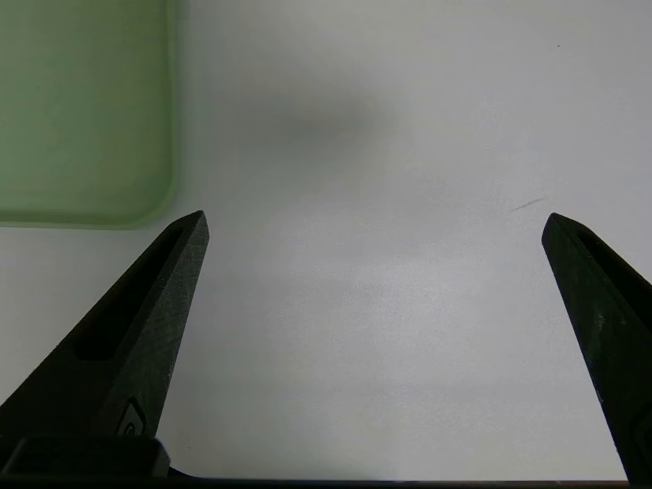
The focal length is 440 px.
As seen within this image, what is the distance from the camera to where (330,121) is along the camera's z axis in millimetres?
242

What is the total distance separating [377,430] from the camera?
282mm

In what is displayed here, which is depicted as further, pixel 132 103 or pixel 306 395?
pixel 306 395

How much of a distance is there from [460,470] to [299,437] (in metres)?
0.110

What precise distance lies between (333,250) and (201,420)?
0.450 feet

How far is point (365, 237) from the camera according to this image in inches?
10.06

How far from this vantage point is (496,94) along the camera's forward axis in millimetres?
241

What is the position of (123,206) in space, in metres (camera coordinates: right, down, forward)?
(-0.112, -0.021, 0.247)

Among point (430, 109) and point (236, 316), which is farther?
point (236, 316)

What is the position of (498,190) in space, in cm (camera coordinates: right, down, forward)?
(10.0, -3.1, 25.2)

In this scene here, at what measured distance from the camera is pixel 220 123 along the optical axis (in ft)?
0.791

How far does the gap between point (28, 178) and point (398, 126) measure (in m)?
0.205

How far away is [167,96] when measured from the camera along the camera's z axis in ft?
0.773

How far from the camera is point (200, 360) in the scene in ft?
0.882

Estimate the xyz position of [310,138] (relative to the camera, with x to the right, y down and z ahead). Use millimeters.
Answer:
(-9, -59, 244)

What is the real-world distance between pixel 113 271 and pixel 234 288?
0.070 metres

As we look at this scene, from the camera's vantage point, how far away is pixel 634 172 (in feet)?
0.825

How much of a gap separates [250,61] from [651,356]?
221 mm

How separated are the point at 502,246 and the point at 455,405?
4.18 inches

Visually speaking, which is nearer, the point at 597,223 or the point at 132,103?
the point at 132,103

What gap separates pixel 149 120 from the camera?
23.8cm
